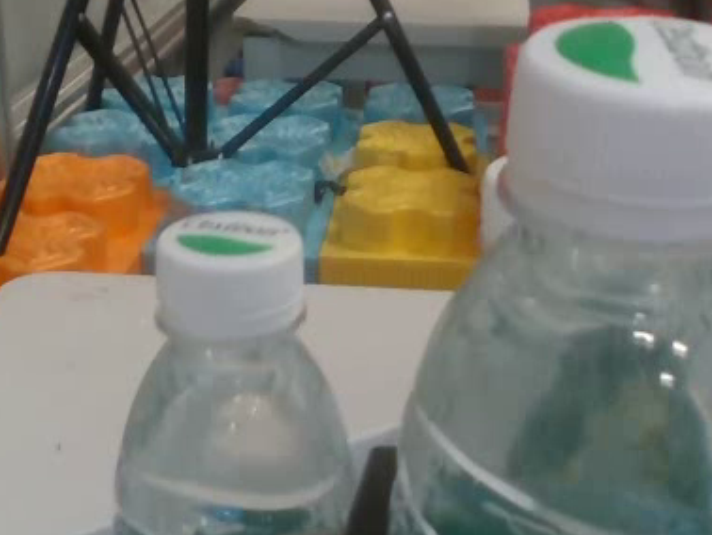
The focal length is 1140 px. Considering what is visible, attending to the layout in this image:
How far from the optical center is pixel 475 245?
965 millimetres

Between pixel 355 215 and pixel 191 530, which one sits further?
pixel 355 215

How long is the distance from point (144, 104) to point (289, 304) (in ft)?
2.460

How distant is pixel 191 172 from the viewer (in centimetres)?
102.5

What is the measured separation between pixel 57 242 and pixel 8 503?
0.424 meters

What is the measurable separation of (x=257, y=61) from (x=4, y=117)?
1.424 feet

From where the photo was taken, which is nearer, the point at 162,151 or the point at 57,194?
the point at 57,194

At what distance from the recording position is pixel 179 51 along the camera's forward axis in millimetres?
1601

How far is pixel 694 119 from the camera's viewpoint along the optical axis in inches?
4.96

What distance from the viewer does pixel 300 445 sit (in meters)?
0.260

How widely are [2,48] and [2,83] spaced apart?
0.103 ft

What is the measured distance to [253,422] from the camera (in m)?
0.254

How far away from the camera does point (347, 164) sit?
1125 millimetres

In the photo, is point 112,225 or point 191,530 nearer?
point 191,530

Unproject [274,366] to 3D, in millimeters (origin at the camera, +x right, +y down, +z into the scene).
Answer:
(-19, 23, 258)

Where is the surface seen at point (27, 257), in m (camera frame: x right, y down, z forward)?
(-0.244, -0.008, 0.846)

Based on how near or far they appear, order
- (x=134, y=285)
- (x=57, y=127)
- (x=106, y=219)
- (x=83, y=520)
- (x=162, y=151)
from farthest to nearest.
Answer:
(x=57, y=127) > (x=162, y=151) > (x=106, y=219) > (x=134, y=285) > (x=83, y=520)

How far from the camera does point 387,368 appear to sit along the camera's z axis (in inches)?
22.98

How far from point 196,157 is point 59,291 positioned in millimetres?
412

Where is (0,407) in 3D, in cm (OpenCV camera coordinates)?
(-16.8, 6.7, 53.9)

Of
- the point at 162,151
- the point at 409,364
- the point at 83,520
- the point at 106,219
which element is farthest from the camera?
the point at 162,151

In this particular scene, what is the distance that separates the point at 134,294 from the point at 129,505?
39.6 cm

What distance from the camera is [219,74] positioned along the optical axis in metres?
1.969
